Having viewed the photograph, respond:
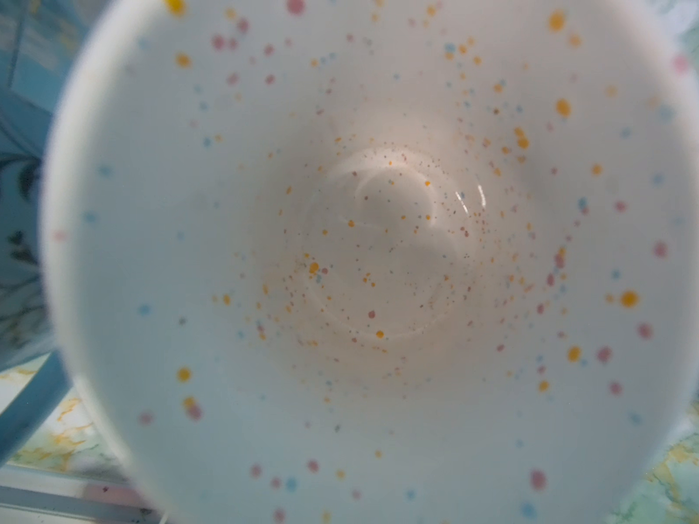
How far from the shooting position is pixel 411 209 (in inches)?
4.92

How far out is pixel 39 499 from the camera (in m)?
0.18

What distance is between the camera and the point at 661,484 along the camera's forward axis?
0.15m

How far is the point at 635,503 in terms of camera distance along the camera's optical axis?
156 millimetres

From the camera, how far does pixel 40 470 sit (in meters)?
0.18

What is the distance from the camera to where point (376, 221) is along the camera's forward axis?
0.13m

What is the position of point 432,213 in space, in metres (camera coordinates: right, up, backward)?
(0.037, 0.020, -0.124)

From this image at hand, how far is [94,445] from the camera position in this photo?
0.18 m

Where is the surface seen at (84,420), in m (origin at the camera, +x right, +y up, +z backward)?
(-0.136, -0.077, -0.178)

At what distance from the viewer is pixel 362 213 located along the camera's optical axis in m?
0.13

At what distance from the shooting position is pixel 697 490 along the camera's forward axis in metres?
0.15
